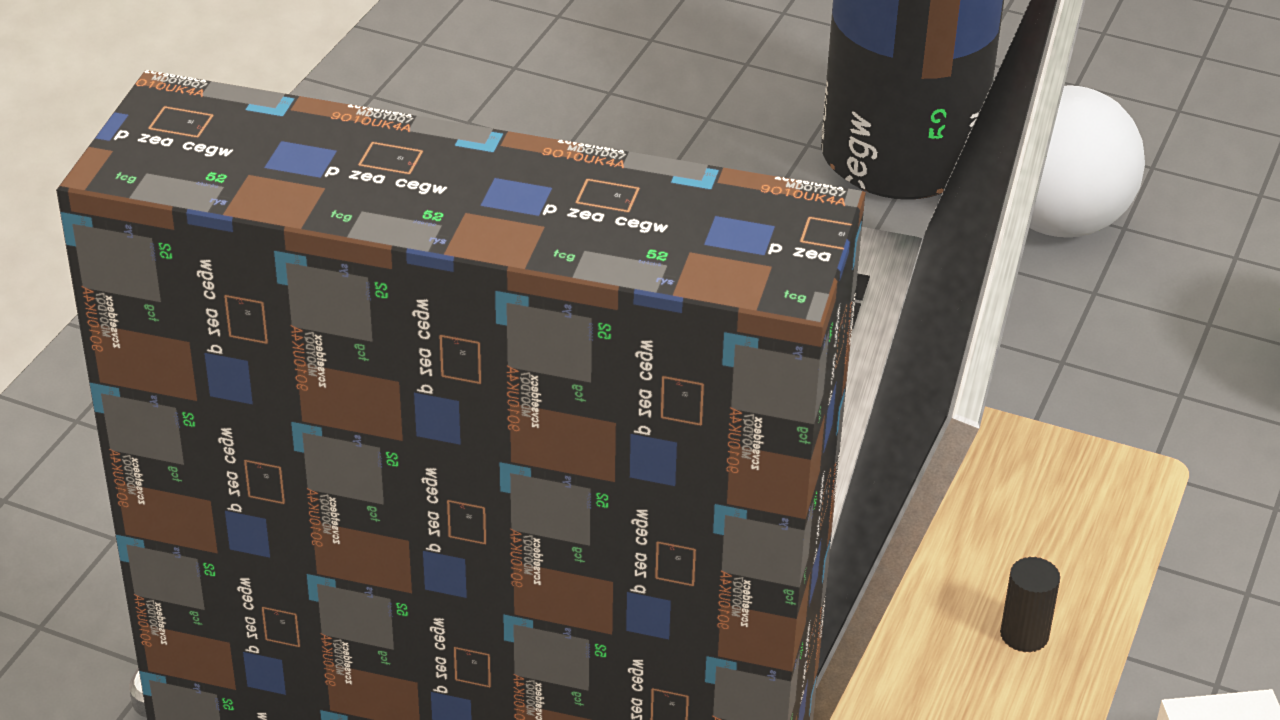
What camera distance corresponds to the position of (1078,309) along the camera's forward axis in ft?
3.353

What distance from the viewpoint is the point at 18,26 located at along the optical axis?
105.27 inches

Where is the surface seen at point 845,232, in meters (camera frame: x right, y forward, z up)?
(0.049, 0.585, 0.031)

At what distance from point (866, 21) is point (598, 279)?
0.480 m

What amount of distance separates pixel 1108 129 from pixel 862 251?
0.375 ft

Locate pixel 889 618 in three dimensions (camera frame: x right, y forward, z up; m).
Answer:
(0.091, 0.885, -0.094)

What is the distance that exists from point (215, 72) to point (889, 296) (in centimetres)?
172.5

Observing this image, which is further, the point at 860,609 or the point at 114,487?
the point at 860,609

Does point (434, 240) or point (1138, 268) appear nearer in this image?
point (434, 240)

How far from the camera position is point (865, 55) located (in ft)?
3.383

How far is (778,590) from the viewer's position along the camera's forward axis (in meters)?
0.618

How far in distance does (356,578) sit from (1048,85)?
0.281 m

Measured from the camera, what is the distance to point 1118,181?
1020 mm

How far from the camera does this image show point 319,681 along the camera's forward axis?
2.260 ft

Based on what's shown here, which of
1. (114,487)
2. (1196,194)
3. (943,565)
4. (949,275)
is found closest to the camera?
(114,487)

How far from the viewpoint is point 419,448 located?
61.8 centimetres

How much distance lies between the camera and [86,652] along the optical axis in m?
0.865
